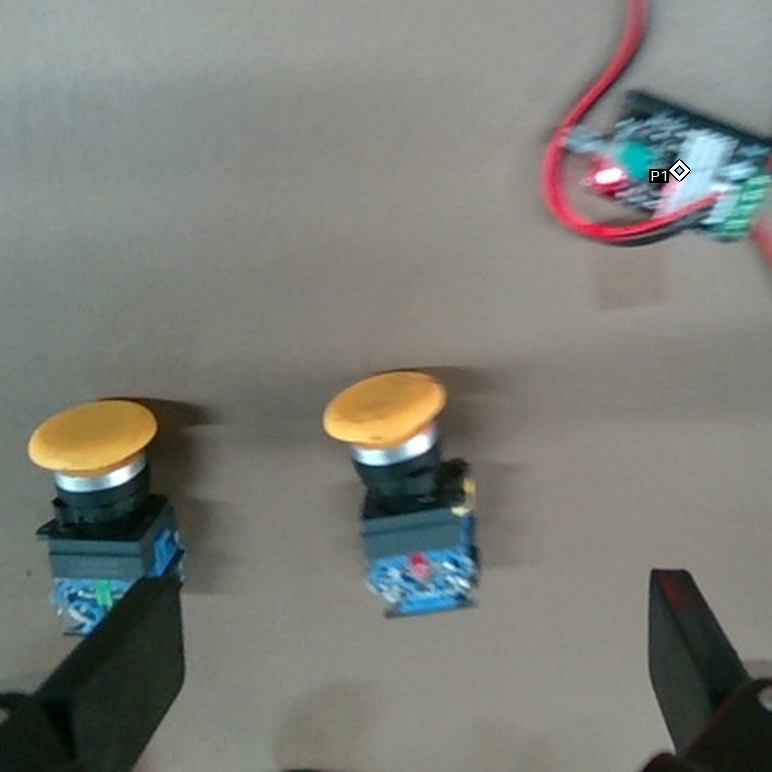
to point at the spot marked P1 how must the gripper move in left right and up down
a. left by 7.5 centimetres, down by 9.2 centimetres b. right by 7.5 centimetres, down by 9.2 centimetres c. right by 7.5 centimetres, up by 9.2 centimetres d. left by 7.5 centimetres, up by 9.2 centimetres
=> c
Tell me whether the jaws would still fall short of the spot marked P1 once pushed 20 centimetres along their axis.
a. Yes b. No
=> b
